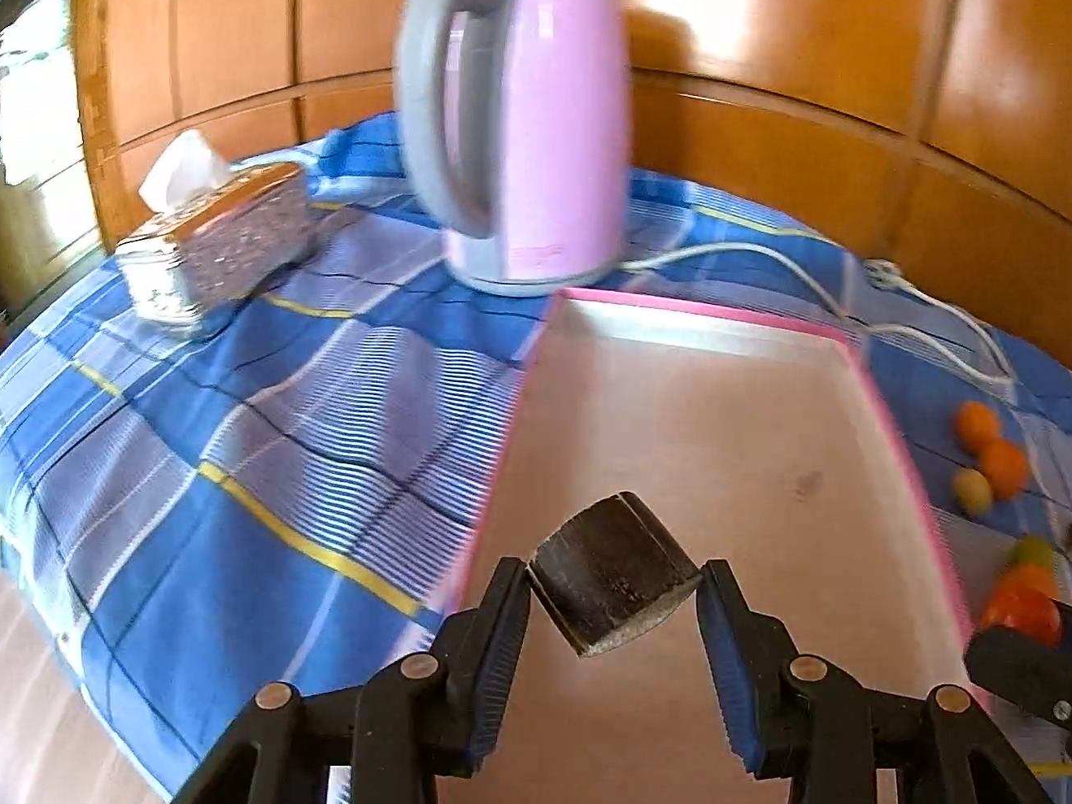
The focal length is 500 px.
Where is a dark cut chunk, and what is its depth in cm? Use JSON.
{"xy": [610, 571], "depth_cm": 10.3}
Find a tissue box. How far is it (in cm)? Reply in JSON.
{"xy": [211, 239], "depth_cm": 26.9}
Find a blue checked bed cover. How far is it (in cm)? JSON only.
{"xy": [233, 459], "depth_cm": 20.4}
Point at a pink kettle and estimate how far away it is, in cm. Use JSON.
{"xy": [526, 116], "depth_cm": 25.3}
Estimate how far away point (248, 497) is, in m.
0.192
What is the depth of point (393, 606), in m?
0.166
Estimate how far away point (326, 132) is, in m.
0.512
